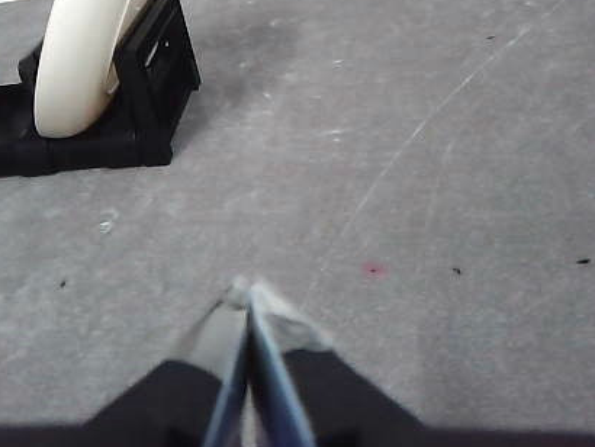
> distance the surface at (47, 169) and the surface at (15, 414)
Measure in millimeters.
195 millimeters
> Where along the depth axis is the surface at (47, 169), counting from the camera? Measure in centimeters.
42.3 centimeters
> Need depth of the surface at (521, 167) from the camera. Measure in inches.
14.0 inches
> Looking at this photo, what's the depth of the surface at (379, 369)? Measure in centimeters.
26.7 centimeters
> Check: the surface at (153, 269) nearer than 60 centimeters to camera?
yes
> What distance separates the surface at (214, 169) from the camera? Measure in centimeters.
40.1 centimeters
